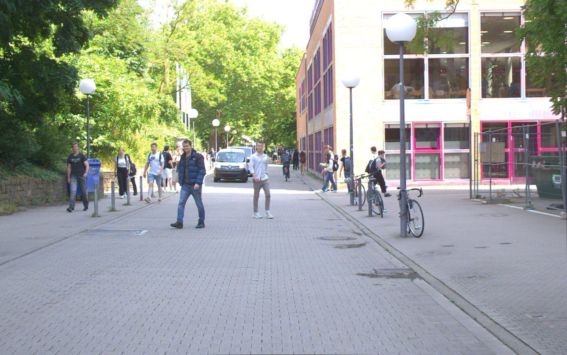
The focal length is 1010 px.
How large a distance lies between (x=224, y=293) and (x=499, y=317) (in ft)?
10.5

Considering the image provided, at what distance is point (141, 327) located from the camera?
8.95 m

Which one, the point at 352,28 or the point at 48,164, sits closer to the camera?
the point at 48,164

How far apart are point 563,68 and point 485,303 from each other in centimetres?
1374

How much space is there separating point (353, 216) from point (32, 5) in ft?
34.2

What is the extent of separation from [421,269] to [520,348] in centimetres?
556

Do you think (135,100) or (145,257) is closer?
(145,257)

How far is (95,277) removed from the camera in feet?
41.6

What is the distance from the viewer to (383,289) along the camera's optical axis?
11687 mm

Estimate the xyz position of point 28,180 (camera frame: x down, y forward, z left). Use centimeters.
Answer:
(17, 2895, 726)

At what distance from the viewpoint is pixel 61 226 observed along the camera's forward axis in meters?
21.0

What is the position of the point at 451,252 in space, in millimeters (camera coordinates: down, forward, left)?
(1174, 15233, -2564)

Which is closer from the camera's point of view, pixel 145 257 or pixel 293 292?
pixel 293 292

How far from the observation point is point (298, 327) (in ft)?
29.3

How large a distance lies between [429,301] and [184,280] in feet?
10.7

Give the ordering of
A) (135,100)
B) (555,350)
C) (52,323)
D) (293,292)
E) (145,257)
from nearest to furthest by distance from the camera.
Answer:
(555,350) < (52,323) < (293,292) < (145,257) < (135,100)

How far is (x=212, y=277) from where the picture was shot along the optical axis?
12.7 m

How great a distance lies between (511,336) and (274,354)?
2099mm

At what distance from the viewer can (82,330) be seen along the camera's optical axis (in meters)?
8.79

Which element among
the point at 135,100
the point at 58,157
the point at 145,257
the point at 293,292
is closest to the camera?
the point at 293,292

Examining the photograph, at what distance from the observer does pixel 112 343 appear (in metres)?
8.26

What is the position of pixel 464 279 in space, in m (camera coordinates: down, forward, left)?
(1.25, 12.05, -2.18)

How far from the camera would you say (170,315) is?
958 cm
